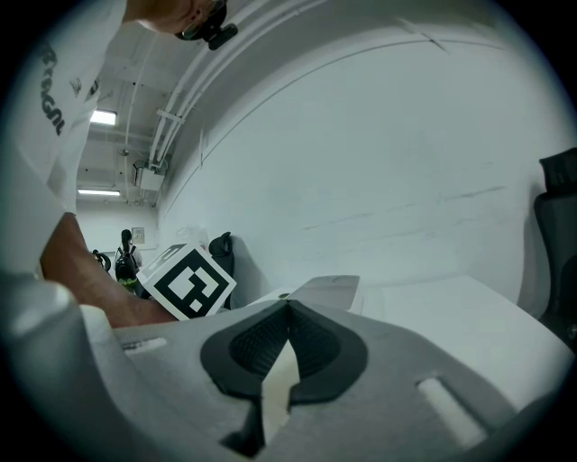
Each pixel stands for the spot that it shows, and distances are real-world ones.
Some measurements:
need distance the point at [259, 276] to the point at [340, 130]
Approximately 97.0 cm
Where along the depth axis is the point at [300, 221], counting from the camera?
Approximately 69.5 cm
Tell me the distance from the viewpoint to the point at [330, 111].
Approximately 58.3 cm
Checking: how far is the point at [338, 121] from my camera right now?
Approximately 56.5 cm
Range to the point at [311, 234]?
Approximately 66.3 cm
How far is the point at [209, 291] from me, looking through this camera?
Approximately 11.4 cm
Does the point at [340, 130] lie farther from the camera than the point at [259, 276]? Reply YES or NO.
NO
